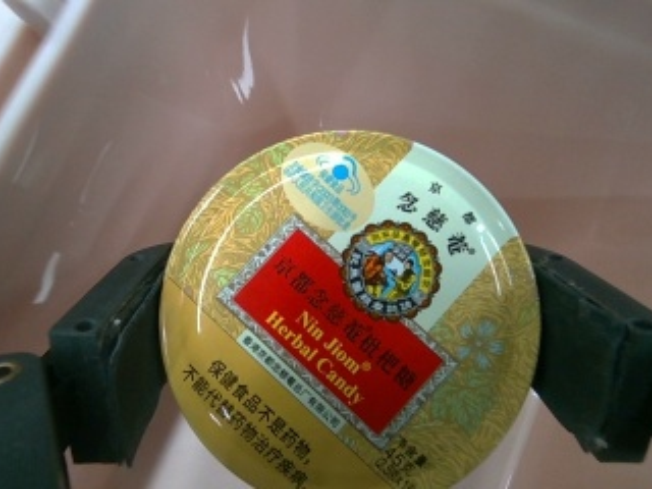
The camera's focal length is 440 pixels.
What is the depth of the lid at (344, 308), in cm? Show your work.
Physical size ≈ 6.6 cm
Endpoints: (161, 308), (536, 308)
Size in the image = 536 - 161 = 375 px
Depth = focal length * physical size / size in the image = 440 * 6.6 / 375 = 7.7 cm
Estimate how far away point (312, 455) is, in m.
0.076
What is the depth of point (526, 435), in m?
0.174
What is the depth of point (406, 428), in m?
0.075
